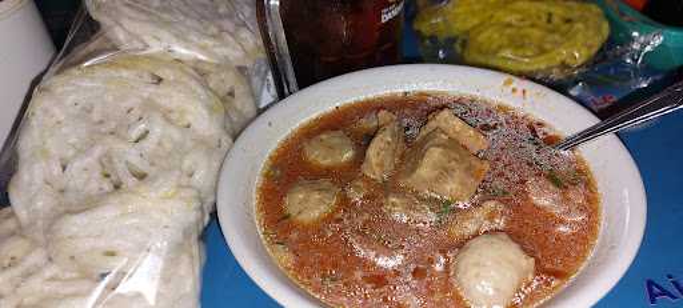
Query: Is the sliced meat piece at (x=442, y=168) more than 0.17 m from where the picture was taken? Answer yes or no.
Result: yes
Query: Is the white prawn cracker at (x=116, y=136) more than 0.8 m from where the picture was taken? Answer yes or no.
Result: no
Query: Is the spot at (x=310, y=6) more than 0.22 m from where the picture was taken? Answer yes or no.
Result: yes
